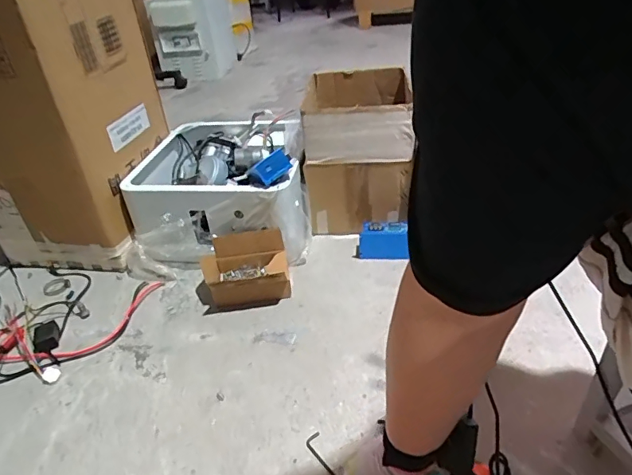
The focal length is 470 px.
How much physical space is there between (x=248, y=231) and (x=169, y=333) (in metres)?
0.27

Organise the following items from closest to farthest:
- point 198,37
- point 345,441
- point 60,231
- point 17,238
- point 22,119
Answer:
point 345,441, point 22,119, point 17,238, point 60,231, point 198,37

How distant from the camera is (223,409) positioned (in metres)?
0.79

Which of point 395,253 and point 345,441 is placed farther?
point 395,253

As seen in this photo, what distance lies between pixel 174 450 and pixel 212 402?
0.10 m

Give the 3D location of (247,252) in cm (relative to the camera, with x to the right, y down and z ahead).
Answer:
(-15.2, 3.3, 104.8)

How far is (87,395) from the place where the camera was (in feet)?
2.65

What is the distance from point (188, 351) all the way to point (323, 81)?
28.23 inches

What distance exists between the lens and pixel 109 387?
822 mm

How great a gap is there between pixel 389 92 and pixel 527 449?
0.90 metres

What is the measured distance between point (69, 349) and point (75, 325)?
2.39 inches

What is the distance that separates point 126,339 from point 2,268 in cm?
40.5

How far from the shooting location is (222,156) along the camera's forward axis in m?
1.19

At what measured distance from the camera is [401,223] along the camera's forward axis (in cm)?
104.6

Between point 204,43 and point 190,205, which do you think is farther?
point 204,43

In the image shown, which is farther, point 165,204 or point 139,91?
point 139,91

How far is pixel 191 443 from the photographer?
73.7 cm

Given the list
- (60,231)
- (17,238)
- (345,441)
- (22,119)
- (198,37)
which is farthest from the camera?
(198,37)

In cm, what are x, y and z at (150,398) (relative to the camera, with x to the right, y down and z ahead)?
(-28.4, 27.6, 80.1)

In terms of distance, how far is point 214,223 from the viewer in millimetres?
1043

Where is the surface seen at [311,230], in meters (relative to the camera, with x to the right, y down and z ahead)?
(-0.011, -0.016, 1.139)

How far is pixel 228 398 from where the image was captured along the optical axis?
2.629ft

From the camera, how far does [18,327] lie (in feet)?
3.00
